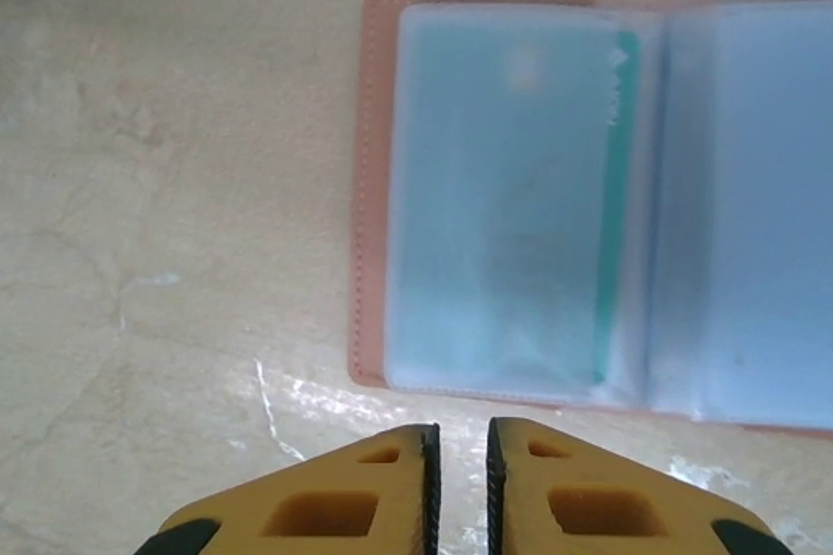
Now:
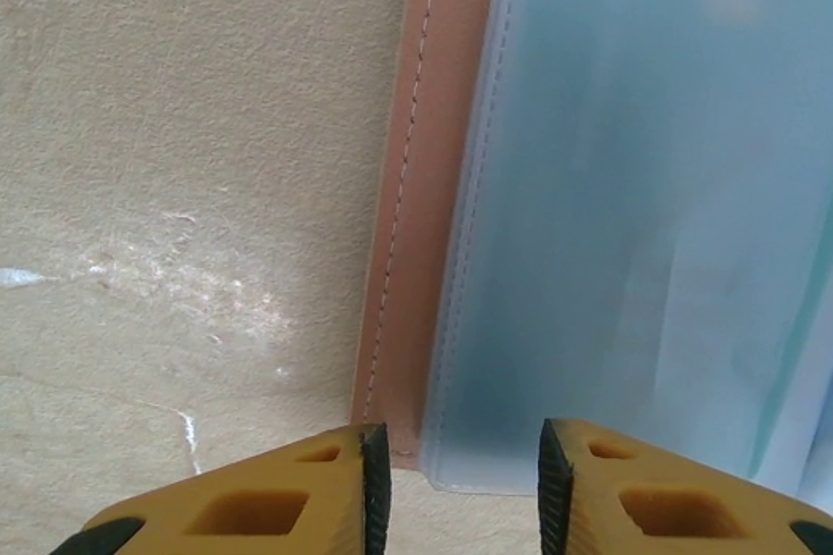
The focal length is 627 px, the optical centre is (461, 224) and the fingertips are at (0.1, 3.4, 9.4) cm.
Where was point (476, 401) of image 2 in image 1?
[416, 337]
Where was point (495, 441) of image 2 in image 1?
[429, 359]
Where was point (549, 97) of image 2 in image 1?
[433, 148]
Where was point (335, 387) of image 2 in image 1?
[338, 339]
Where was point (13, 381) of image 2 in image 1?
[166, 342]
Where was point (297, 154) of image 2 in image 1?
[311, 195]
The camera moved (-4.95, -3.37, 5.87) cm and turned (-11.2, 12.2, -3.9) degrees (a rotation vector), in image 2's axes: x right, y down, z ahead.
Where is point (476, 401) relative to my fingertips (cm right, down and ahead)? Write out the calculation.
Match in image 1: (416, 337)
Lens distortion: small
Corrected for the turn = (416, 337) rotated by (11.2, -12.2, 3.9) degrees = (275, 207)
Shift in x = 275 - 476 = -201 px
Pixels from centre = 275 - 461 = -186 px
Depth = (focal length × move right - pixels from centre × move ahead) / shift = (627 × (-4.95) - (-186) × 5.87) / (-201) = (-3103.65 - (-1091.82)) / (-201) = -2011.83 / (-201) = 10.0 cm
Right of the camera = (x - centre x) × depth / focal length = (476 - 461) × 10.0 / 627 = 0.2 cm
Down from the camera = (y - centre y) × depth / focal length = (401 - 224) × 10.0 / 627 = 2.8 cm
Offset = (right, down, depth) - fingertips = (0.2, 2.8, 10.0) - (0.1, 3.4, 9.4) = (0.1, -0.6, 0.6) cm
Would the fingertips close on that exact spot? maybe
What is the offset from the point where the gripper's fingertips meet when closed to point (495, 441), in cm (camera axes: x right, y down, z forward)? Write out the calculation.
Match in image 1: (429, 359)
Lens distortion: small
Corrected for the turn = (429, 359) rotated by (11.2, -12.2, 3.9) degrees = (288, 229)
Shift in y = 229 - 441 = -212 px
Pixels from centre = 229 - 224 = 5 px
Depth = (focal length × move down - pixels from centre × move ahead) / shift = (627 × (-3.37) - 5 × 5.87) / (-212) = (-2112.99 - 29.35) / (-212) = -2142.34 / (-212) = 10.1 cm
Right of the camera = (x - centre x) × depth / focal length = (495 - 461) × 10.1 / 627 = 0.5 cm
Down from the camera = (y - centre y) × depth / focal length = (441 - 224) × 10.1 / 627 = 3.5 cm
Offset = (right, down, depth) - fingertips = (0.5, 3.5, 10.1) - (0.1, 3.4, 9.4) = (0.4, 0.1, 0.7) cm
Would the fingertips close on that exact spot? maybe
